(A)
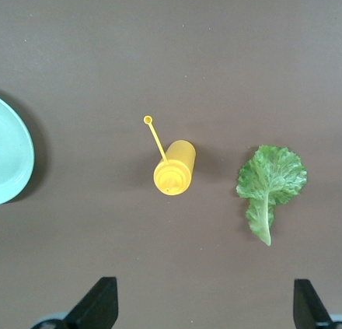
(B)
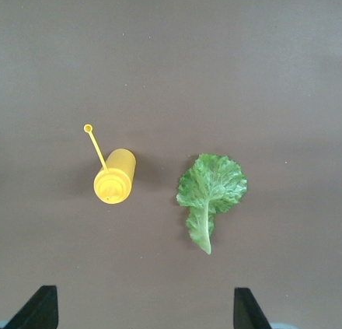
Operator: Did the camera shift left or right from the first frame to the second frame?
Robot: Right
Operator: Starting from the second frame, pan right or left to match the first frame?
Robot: Left
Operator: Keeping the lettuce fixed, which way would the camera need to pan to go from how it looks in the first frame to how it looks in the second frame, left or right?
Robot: Right
